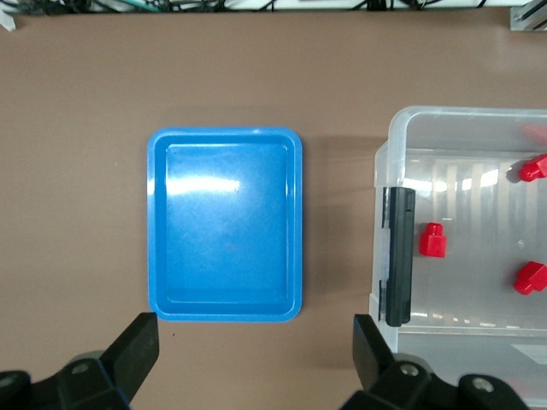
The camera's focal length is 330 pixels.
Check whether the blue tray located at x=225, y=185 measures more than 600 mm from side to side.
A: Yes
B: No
B

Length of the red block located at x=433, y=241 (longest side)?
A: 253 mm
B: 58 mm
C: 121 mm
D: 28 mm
B

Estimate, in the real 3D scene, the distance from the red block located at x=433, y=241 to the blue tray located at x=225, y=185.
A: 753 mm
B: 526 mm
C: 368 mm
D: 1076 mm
C

